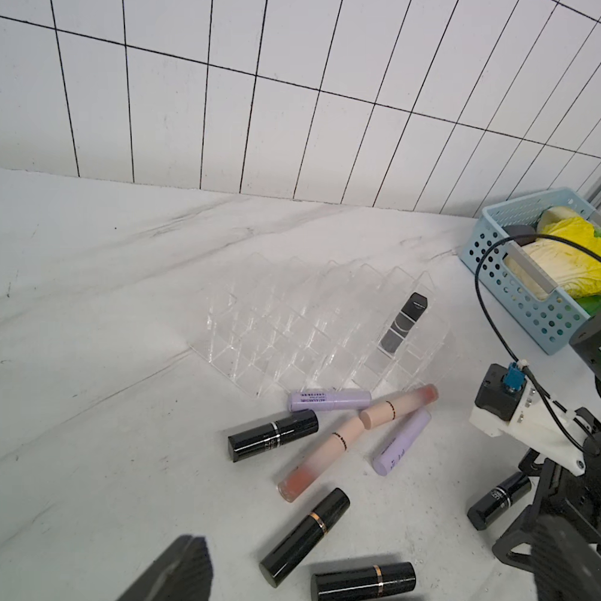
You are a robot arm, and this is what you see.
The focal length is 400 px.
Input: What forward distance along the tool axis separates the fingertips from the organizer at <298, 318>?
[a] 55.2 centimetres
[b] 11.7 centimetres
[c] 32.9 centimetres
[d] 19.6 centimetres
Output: c
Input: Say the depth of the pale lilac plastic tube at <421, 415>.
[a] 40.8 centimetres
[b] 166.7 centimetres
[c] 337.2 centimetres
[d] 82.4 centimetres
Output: a
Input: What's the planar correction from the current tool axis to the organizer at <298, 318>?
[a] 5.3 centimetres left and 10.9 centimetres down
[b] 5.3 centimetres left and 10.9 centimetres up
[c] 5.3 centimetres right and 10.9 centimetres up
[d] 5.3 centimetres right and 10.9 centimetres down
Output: a
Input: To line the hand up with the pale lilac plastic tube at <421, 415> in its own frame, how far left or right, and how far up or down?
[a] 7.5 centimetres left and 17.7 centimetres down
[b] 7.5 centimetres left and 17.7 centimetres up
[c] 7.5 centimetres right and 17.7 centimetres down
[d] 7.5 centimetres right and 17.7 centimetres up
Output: c
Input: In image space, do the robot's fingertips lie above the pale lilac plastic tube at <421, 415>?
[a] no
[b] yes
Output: a
